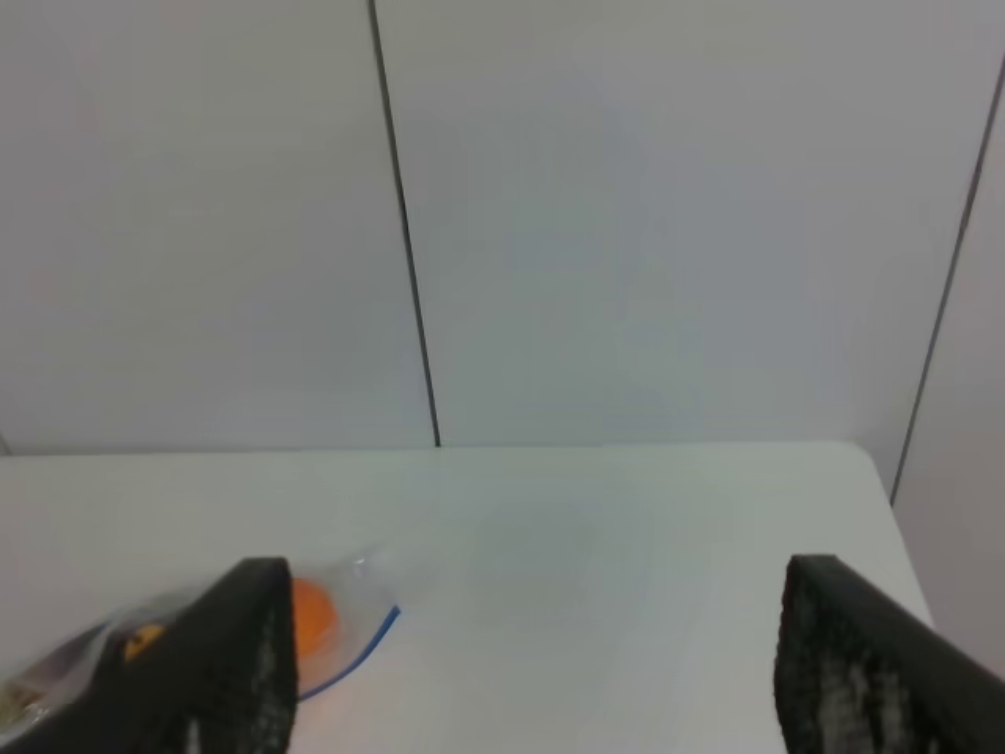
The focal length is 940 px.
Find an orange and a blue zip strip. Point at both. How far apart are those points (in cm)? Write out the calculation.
Orange: at (316, 616), depth ≈ 62.8 cm
Blue zip strip: at (396, 611), depth ≈ 63.8 cm
Difference across the image ≈ 5.2 cm
Depth difference = 63.8 - 62.8 = 1.0 cm
Distance = √(difference across the image² + depth difference²) = √(5.2² + 1.0²) = 5.3 cm
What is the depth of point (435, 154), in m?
0.608
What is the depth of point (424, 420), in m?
0.758
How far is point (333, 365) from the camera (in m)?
0.731
